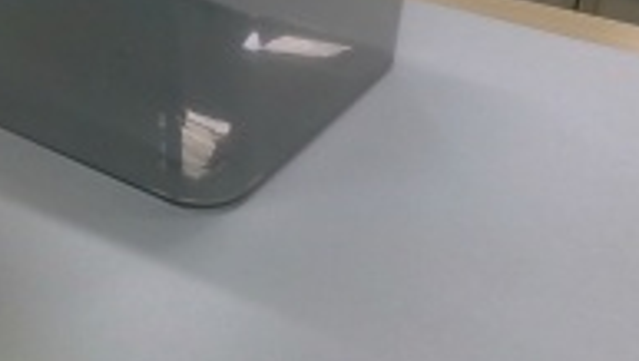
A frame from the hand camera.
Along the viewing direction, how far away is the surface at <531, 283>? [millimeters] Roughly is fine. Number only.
239
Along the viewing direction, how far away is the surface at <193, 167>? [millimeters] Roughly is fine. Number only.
245
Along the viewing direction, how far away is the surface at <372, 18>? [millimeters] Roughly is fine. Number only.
308
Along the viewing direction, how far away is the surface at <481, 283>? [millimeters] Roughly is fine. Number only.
237
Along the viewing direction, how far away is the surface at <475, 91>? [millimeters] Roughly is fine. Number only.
344
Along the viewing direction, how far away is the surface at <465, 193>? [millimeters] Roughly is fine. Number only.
276
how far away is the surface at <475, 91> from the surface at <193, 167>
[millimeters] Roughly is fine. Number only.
157
